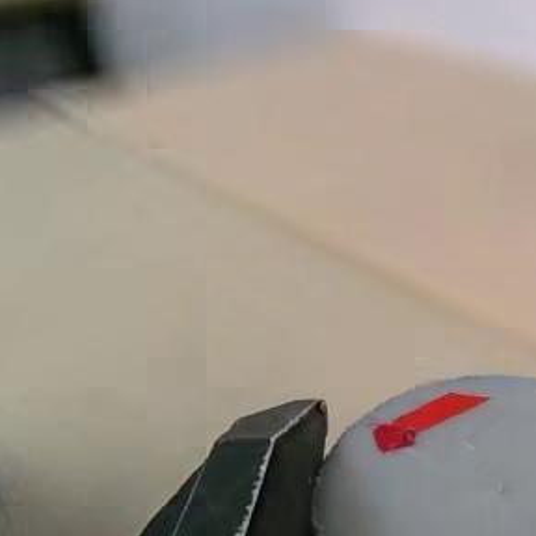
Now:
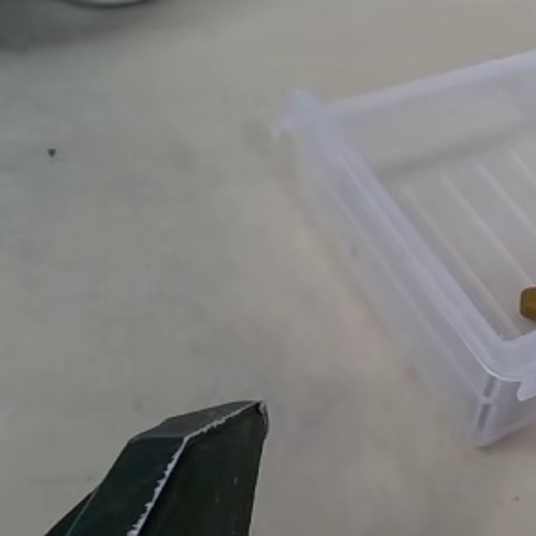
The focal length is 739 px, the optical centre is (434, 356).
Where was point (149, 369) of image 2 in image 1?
out of view
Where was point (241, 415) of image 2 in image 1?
on the gripper
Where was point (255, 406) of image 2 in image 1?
on the gripper
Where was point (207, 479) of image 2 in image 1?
on the gripper
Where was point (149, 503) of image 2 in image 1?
on the gripper
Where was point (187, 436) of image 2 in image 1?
on the gripper
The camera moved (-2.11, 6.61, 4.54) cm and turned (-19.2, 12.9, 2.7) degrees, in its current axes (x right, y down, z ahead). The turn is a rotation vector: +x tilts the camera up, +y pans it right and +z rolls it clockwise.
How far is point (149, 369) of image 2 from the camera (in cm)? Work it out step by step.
Same point in image 1: out of view, so can't triangulate
Depth by eye ≈ 15.8 cm
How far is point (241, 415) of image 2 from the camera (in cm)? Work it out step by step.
Same point in image 1: it moves with the camera, so can't triangulate
Depth by eye ≈ 9.3 cm
